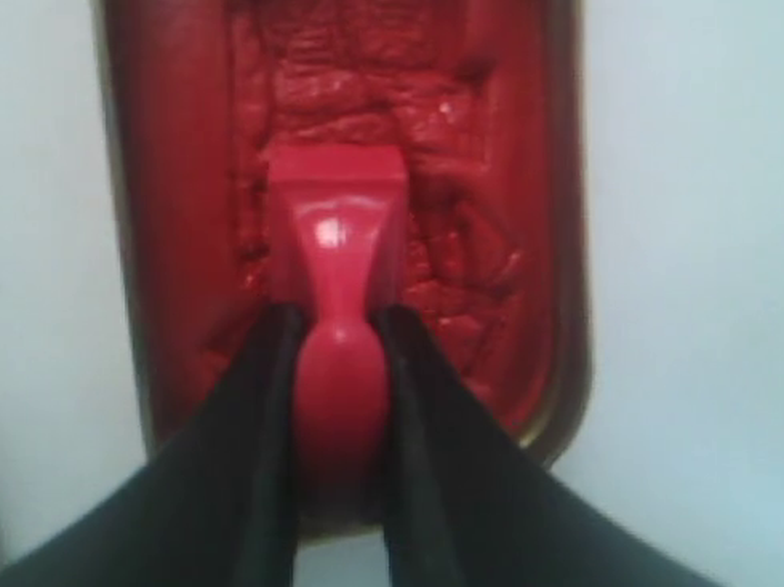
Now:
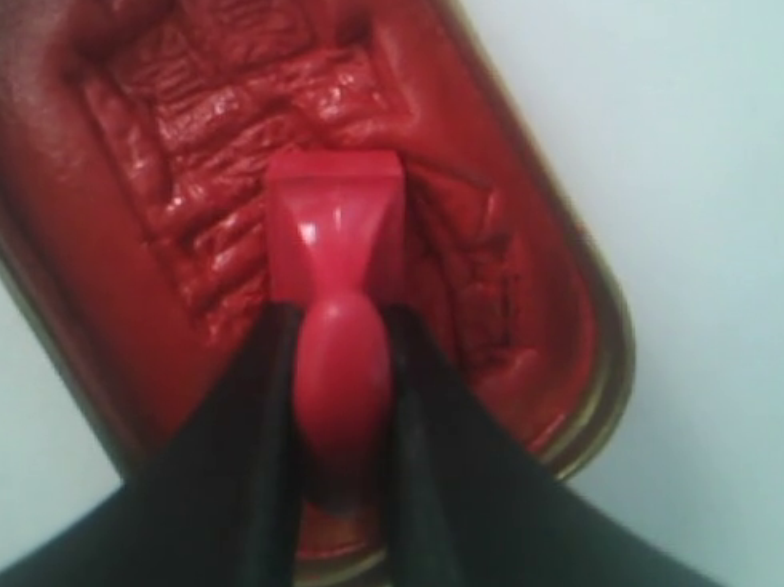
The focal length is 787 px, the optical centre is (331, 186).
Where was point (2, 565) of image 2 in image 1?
[9, 369]
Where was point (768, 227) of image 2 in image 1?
[680, 301]
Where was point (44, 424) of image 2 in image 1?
[91, 262]
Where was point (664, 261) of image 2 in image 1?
[603, 300]
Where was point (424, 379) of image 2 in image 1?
on the gripper
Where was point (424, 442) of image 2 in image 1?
on the gripper
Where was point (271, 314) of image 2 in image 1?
on the gripper
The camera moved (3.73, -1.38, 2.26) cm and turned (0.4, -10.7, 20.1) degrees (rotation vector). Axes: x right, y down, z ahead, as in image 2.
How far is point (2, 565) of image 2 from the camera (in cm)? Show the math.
Match in image 1: (9, 369)
Lens distortion: small
With the camera's turn undone = (9, 369) rotated by (-0.4, 10.7, -20.1) degrees = (245, 436)
Shift in x = 245 − 2 = 243 px
Pixels from centre = 245 − 331 = -86 px
Depth = (focal length × move right − pixels from centre × move ahead) / shift = (787 × 3.73 − (-86) × 2.26) / 243 = (2935.51 − (-194.36)) / 243 = 3129.87 / 243 = 12.9 cm
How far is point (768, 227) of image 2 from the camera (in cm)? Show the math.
Match in image 1: (680, 301)
Lens distortion: small
With the camera's turn undone = (680, 301) rotated by (-0.4, 10.7, -20.1) degrees = (894, 151)
Shift in x = 894 − 768 = 126 px
Pixels from centre = 894 − 331 = 563 px
Depth = (focal length × move right − pixels from centre × move ahead) / shift = (787 × 3.73 − 563 × 2.26) / 126 = (2935.51 − 1272.38) / 126 = 1663.13 / 126 = 13.2 cm
